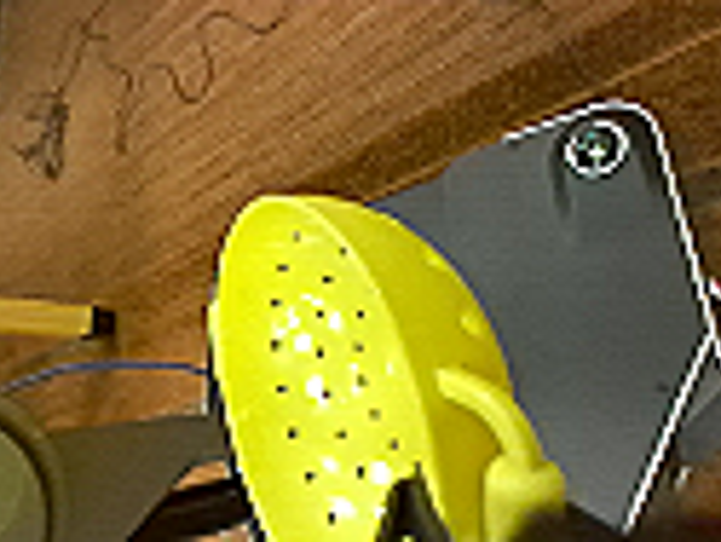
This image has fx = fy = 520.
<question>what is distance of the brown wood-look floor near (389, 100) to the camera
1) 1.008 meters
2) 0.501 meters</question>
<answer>1) 1.008 meters</answer>
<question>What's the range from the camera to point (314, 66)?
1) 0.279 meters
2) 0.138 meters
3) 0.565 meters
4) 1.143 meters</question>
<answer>4) 1.143 meters</answer>
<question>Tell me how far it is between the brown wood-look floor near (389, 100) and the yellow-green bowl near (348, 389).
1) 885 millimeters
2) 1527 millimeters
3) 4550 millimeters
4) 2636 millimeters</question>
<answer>1) 885 millimeters</answer>
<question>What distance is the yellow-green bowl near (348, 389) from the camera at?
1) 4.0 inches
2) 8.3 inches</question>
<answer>2) 8.3 inches</answer>
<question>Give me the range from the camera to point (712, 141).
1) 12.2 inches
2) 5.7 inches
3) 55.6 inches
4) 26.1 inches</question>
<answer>4) 26.1 inches</answer>
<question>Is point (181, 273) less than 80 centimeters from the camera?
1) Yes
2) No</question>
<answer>2) No</answer>
